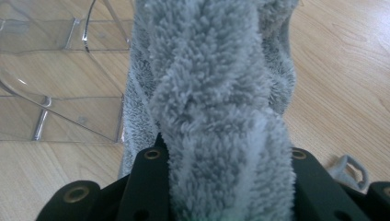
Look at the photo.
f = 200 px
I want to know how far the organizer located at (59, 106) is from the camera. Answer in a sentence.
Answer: In this image, the depth of the organizer located at (59, 106) is roughly 19.9 cm.
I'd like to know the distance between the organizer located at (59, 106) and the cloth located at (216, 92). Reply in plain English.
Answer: Straight-line distance, the organizer located at (59, 106) to the cloth located at (216, 92): 19.6 cm.
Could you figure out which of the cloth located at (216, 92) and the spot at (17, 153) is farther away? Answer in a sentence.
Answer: Of the cloth located at (216, 92) and the spot at (17, 153), the camera is farther from the spot at (17, 153).
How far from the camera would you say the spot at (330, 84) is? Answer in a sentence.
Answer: The distance from the camera to the spot at (330, 84) is 19.1 cm.
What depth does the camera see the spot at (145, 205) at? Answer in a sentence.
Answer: The spot at (145, 205) appears at a camera distance of 5.3 cm.
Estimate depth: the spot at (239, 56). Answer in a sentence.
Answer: In this image, the depth of the spot at (239, 56) is roughly 6.4 cm.
